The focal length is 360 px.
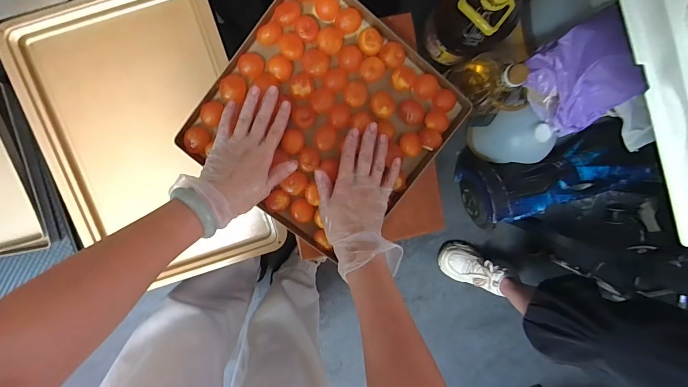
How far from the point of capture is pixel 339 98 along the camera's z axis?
46.6 centimetres

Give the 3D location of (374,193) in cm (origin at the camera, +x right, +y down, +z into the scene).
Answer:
(3.8, -0.1, 44.7)

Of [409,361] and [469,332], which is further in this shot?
[469,332]

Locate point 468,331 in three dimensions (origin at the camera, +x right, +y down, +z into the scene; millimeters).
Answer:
(450, 501, 1320)

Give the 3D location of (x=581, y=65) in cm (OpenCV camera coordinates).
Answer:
(49.3, -26.7, 75.5)

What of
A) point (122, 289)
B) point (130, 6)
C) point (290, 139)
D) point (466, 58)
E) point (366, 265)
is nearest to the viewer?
point (122, 289)

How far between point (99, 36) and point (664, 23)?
2.471ft

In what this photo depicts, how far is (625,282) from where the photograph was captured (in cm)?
122.6

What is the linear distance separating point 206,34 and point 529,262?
4.156ft

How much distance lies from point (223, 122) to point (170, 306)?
0.405 metres

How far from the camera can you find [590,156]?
3.696 ft

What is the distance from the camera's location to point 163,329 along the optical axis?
632 mm

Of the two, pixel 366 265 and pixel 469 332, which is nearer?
pixel 366 265

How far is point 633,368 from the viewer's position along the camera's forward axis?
0.637m

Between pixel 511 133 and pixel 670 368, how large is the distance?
0.595 metres

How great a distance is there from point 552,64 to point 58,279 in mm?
915

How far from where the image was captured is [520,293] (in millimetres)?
1042

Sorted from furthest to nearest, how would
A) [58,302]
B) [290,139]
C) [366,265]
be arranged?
[290,139] → [366,265] → [58,302]

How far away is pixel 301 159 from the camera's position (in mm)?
475

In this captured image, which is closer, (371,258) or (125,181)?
(371,258)

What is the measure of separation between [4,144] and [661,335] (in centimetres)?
105.8

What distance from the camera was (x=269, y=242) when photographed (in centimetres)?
64.4

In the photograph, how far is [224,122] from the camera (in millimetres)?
434
